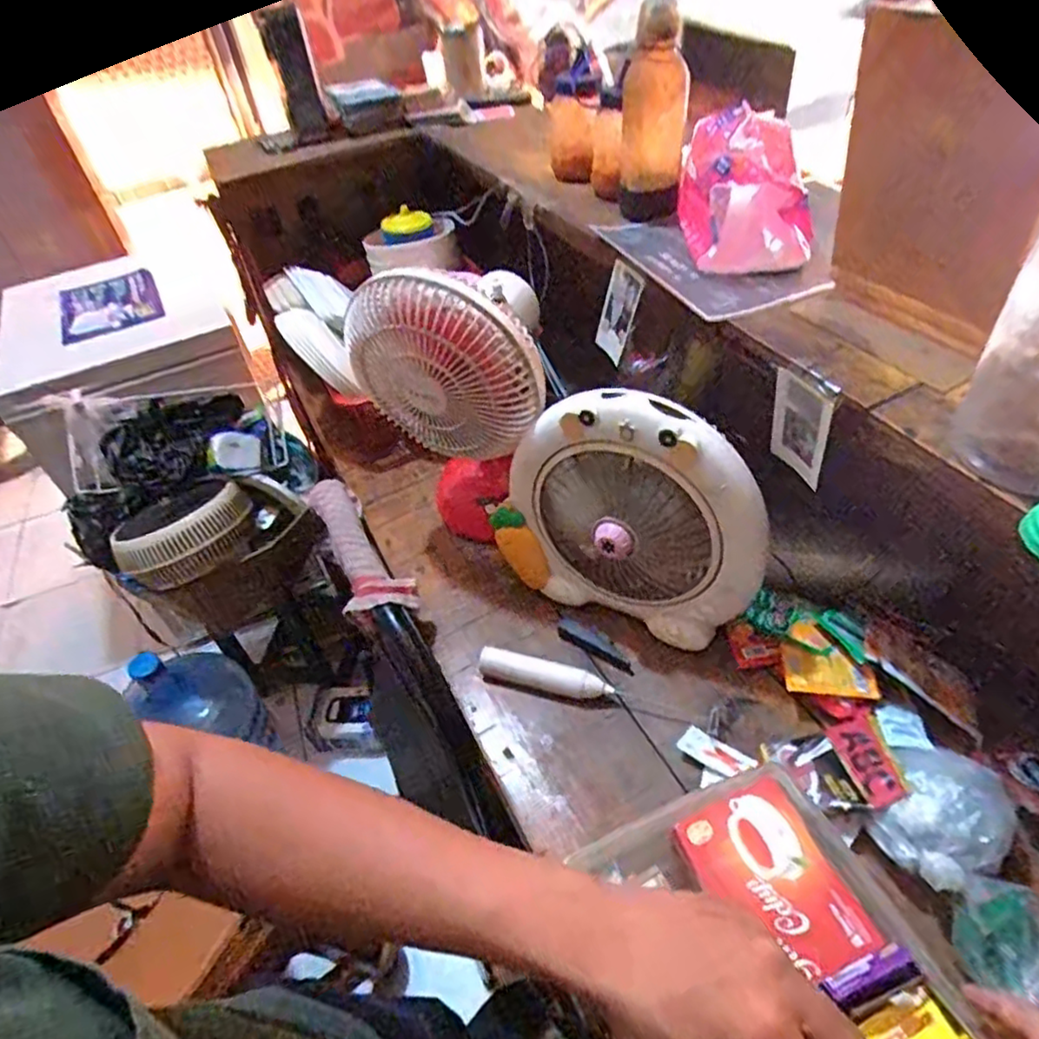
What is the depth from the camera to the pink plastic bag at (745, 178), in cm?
63.5
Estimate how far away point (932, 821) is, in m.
0.486
